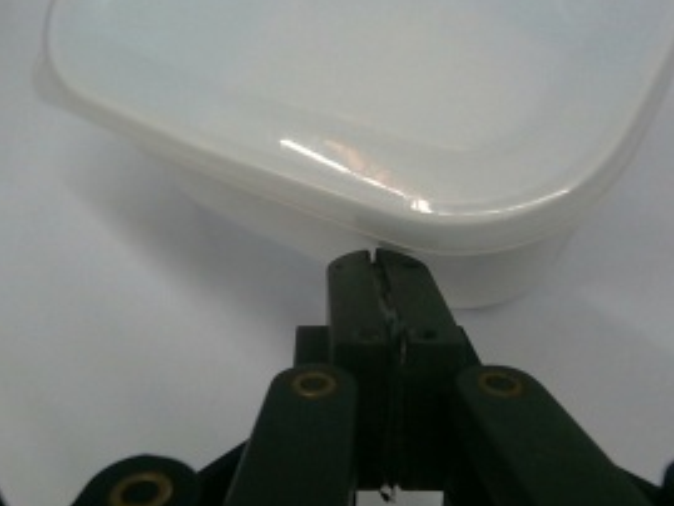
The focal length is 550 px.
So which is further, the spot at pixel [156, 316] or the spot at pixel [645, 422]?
the spot at pixel [156, 316]

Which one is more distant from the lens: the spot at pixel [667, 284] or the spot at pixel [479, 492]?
the spot at pixel [667, 284]

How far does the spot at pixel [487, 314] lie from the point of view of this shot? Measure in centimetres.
about 13.3 cm

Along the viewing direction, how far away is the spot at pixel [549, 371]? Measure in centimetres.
about 13.4 cm

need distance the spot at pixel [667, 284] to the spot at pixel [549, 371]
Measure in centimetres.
about 3.7 cm

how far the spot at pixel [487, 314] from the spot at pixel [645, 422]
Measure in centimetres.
about 4.3 cm

